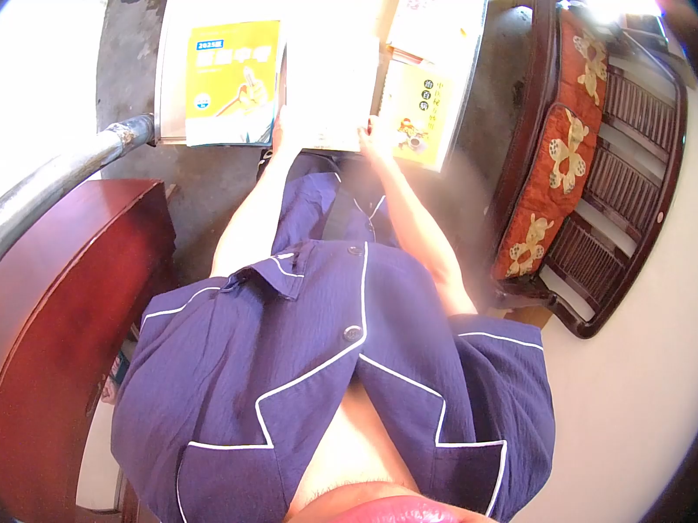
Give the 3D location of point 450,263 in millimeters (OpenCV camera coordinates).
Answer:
(146, 3, 368)

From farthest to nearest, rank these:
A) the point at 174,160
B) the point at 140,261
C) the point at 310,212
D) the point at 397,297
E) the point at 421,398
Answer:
the point at 174,160, the point at 140,261, the point at 310,212, the point at 397,297, the point at 421,398

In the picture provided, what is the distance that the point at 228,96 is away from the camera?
1.490 ft

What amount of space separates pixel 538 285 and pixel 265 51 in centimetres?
170.2

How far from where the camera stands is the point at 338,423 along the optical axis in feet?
0.594

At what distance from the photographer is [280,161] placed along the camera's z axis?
45.0cm

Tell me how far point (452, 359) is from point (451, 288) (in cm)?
15.3

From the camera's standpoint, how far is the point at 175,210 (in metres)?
1.250

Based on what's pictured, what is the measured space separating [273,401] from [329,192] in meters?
0.396

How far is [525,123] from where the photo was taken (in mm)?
1008

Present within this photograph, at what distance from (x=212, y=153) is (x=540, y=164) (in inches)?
62.18

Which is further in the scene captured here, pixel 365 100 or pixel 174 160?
pixel 174 160

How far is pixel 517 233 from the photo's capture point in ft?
3.709

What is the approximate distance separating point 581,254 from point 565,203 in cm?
31.3

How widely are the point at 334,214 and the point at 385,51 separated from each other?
0.428 metres

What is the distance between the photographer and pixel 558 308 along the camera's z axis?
1.143 meters

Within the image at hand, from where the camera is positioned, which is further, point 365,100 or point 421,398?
point 365,100

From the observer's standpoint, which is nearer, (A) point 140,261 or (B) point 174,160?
(A) point 140,261

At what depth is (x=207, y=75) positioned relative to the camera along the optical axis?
1.348 ft

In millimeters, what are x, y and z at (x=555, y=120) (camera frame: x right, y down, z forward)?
(886, -574, 748)

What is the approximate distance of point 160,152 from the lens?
110.7cm

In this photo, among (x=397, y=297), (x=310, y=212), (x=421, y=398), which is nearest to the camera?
(x=421, y=398)

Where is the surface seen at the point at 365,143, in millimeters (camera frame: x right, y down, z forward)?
(36, -229, 483)
